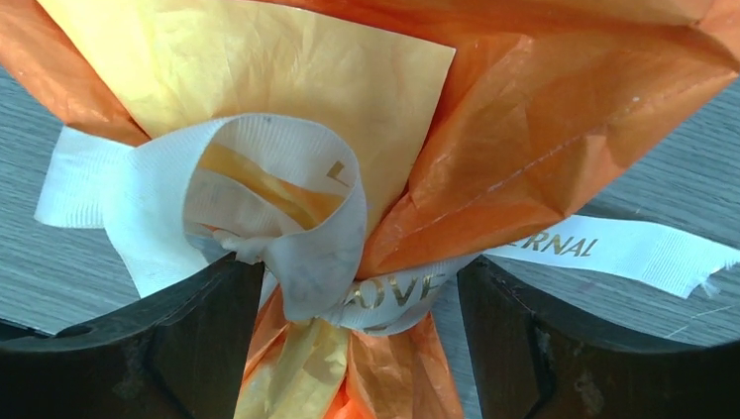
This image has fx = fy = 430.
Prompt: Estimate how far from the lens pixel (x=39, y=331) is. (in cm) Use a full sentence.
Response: Pixel (x=39, y=331) has a depth from the camera of 20.9 centimetres.

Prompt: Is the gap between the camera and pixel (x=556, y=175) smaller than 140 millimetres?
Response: yes

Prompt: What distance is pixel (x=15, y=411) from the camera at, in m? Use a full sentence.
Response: In camera coordinates, pixel (x=15, y=411) has a depth of 0.050 metres.

